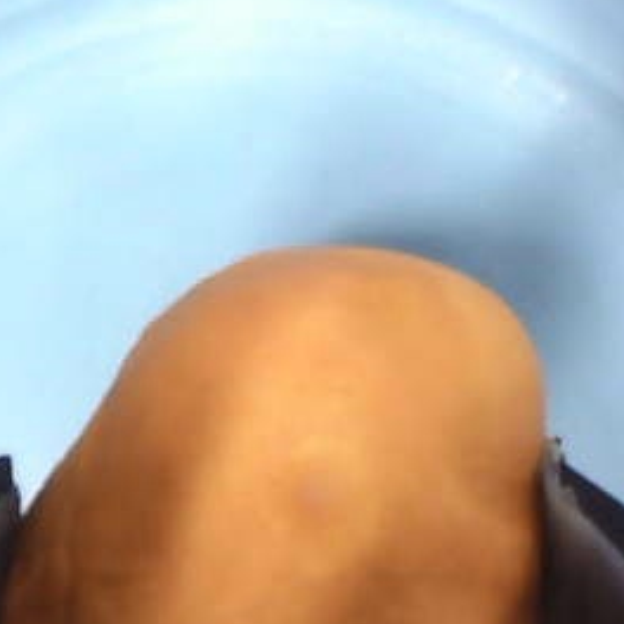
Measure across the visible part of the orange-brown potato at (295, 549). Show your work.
Physical span ≈ 5.8 cm
Edges: (17, 549), (537, 549)
Span in the image = 537 − 17 = 520 px
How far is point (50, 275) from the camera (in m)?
0.171
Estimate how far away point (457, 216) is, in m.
0.169
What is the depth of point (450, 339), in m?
0.120
